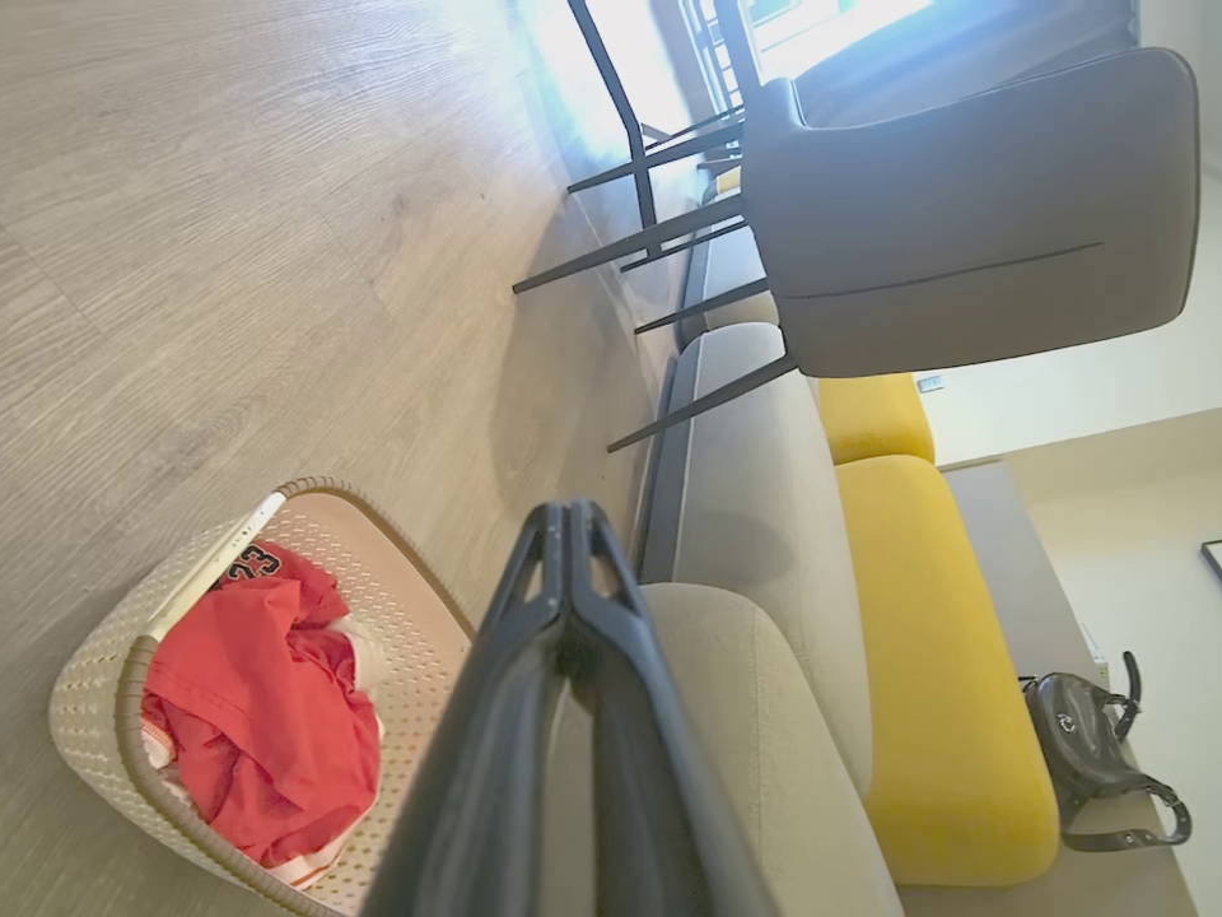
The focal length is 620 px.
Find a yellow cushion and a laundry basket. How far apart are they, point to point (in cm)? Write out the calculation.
Yellow cushion: at (961, 797), depth ≈ 122.0 cm
Laundry basket: at (316, 517), depth ≈ 47.3 cm
Offset in the image plane ≈ 117.6 cm
Depth offset = 122.0 - 47.3 = 74.7 cm
Distance = sqrt(offset in the image plane^2 + depth offset^2) = sqrt(117.6^2 + 74.7^2) = 139.3 cm
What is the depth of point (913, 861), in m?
1.221
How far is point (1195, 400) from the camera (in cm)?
210.2
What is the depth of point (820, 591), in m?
1.057
